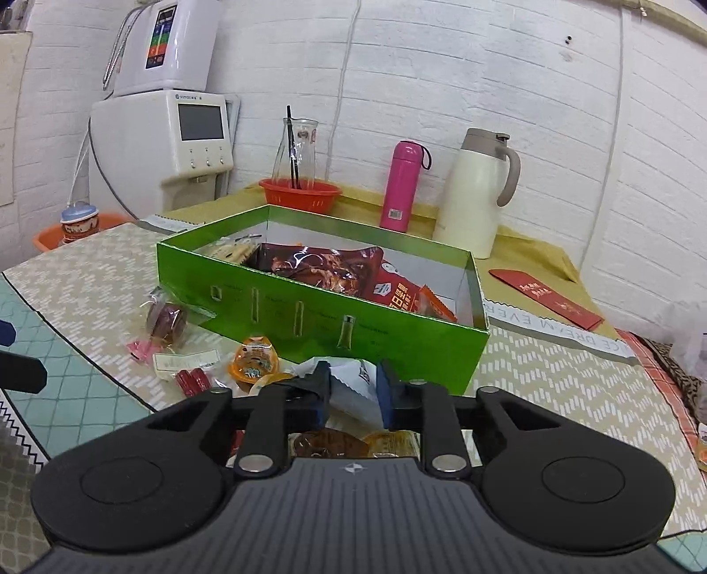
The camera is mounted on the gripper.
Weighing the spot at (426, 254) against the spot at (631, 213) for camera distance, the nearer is the spot at (426, 254).
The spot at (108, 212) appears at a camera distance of 29.9 inches.
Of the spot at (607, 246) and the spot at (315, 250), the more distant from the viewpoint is the spot at (607, 246).
